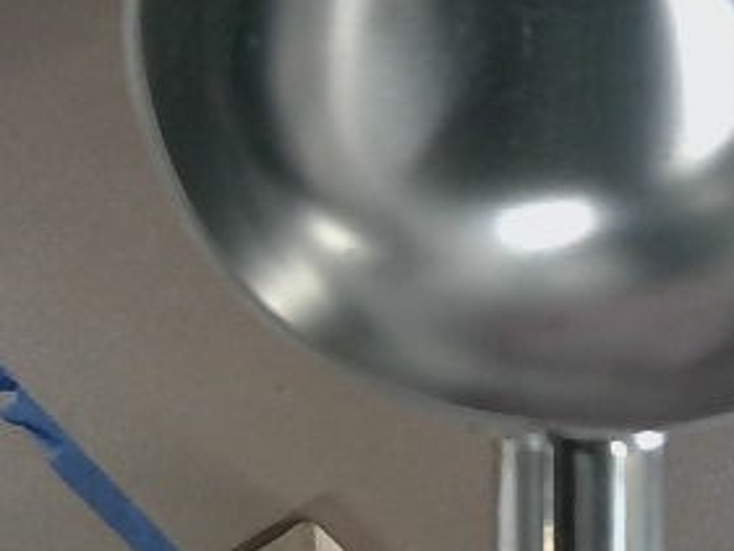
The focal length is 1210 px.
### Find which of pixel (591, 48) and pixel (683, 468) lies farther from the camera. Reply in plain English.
From the camera's viewpoint, the farther of pixel (591, 48) and pixel (683, 468) is pixel (683, 468).

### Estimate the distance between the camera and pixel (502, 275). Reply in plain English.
Seen from the camera, pixel (502, 275) lies at a depth of 11.2 centimetres.

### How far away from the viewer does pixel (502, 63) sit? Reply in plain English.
Pixel (502, 63) has a depth from the camera of 11.2 centimetres.

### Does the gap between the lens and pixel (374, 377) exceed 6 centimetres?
Yes

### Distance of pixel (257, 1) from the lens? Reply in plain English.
The camera is separated from pixel (257, 1) by 11.6 centimetres.

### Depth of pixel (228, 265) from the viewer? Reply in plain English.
The camera's distance to pixel (228, 265) comes out to 11.8 centimetres.

